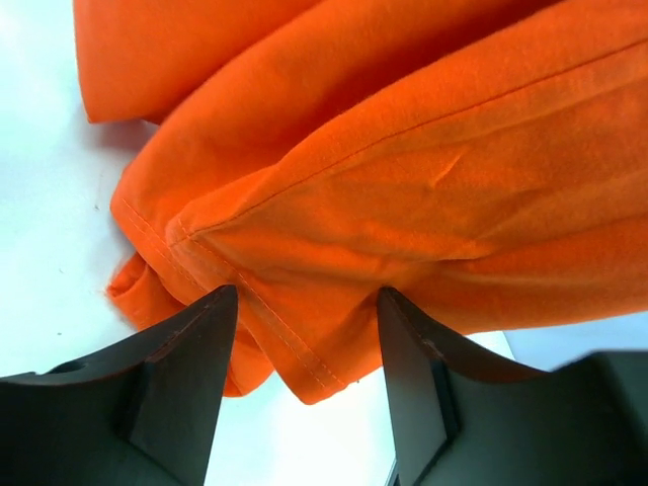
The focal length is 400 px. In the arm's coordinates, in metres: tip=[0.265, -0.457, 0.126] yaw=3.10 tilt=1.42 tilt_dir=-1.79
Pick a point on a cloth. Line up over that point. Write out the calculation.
Cloth: pixel (447, 151)
Spot straight below the gripper: (305, 294)
Offset right in the image ≈ -0.023 m (measured parallel to the ground, though from here the point appears right of the landing spot)
Offset up in the image ≈ 0.017 m
Image right, in the arm's axes = (cos(yaw), sin(yaw)) = (cos(3.10), sin(3.10)) = (-0.999, 0.042)
Image up, in the arm's axes = (-sin(yaw), cos(yaw)) = (-0.042, -0.999)
Move = offset right × image right + offset up × image up = -0.023 × (-0.999, 0.042) + 0.017 × (-0.042, -0.999) = (0.022, -0.018) m
Target = tip + move = (0.265, -0.457) + (0.022, -0.018) = (0.287, -0.475) m
Length of the move = √(0.022² + (-0.018)²) = 0.028 m
Already lined up (within 0.02 m)? 0.028 ≥ 0.02, so no
